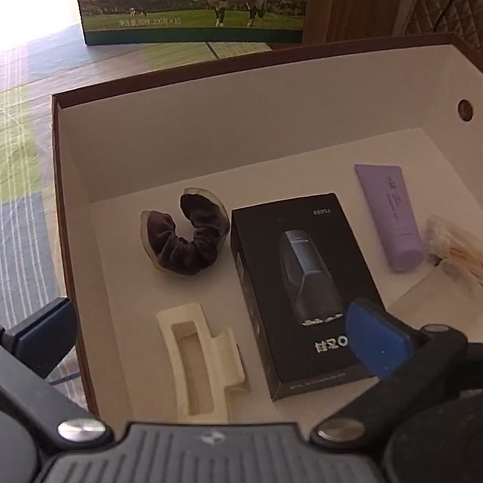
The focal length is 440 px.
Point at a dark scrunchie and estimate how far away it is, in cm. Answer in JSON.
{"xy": [173, 253], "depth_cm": 29.3}
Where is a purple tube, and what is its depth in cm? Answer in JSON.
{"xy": [384, 186], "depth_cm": 35.2}
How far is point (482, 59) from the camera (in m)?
0.310
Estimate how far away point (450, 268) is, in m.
0.306
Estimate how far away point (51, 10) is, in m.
1.484
